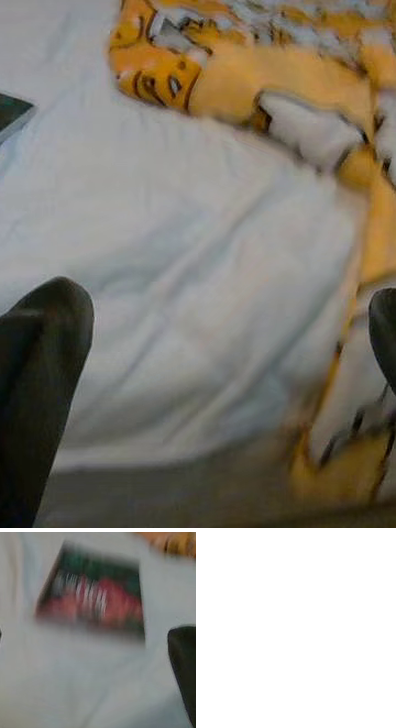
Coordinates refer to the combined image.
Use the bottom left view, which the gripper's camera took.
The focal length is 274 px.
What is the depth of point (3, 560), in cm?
44.7
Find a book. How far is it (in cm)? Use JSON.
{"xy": [92, 591], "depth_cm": 38.5}
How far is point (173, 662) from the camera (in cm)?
10.0
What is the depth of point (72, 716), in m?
0.27
